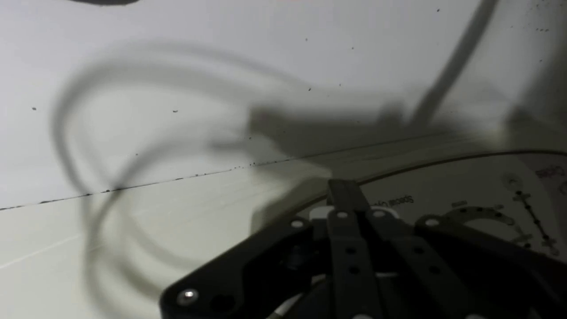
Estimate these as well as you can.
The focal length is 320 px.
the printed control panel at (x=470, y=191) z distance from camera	25.8 cm
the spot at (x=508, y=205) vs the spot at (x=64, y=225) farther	the spot at (x=508, y=205)
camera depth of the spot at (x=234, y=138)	21.8 cm
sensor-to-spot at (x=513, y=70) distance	26.7 cm
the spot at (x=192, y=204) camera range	21.5 cm
